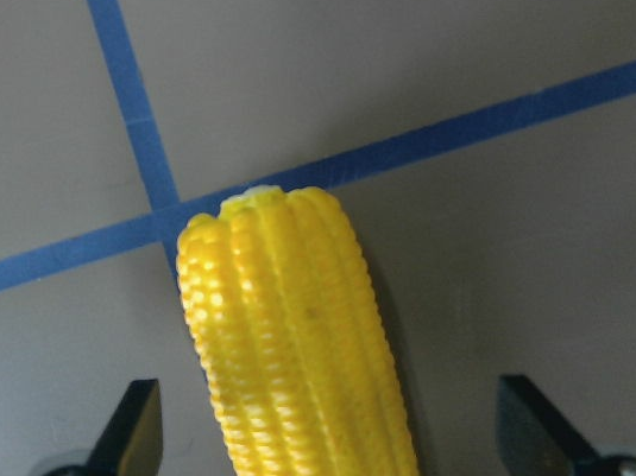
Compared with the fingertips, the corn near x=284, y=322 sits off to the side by 0.5 in left.
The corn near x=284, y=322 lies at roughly 5.3 in from the camera.
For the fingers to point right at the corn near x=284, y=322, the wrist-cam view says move up.
